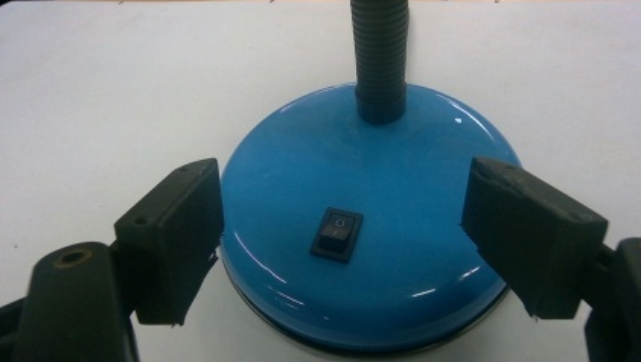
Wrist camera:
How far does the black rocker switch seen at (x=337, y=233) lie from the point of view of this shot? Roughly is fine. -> 124 mm
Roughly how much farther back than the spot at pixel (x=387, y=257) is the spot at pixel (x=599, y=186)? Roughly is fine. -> 32 mm
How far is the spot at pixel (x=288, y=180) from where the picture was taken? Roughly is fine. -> 147 mm
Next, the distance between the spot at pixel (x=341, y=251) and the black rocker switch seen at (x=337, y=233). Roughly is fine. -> 7 mm
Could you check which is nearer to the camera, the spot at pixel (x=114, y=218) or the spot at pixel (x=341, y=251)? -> The spot at pixel (x=341, y=251)
